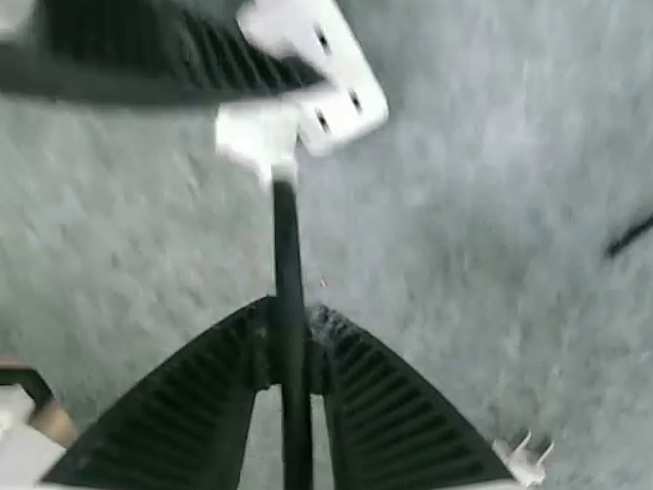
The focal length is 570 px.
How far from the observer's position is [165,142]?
0.655ft

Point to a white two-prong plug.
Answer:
(258, 136)

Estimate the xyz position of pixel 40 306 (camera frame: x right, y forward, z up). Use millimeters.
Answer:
(-106, 218, -23)

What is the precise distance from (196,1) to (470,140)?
106mm

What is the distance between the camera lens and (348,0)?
0.617ft

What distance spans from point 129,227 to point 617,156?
0.184 metres

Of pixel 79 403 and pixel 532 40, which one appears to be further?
pixel 79 403

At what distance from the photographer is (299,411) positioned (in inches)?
4.54

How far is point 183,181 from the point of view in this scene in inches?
8.07

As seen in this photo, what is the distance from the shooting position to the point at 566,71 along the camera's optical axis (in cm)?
20.3

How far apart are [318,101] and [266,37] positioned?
2.5 centimetres

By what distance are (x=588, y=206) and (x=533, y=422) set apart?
0.102 m

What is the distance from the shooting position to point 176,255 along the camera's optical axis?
0.705 feet

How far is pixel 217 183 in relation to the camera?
0.207m

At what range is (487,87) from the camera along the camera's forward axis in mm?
202

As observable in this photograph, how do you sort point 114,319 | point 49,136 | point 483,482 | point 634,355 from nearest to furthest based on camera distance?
point 483,482 → point 49,136 → point 114,319 → point 634,355

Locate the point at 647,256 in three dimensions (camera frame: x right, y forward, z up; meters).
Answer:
(0.131, 0.234, -0.005)
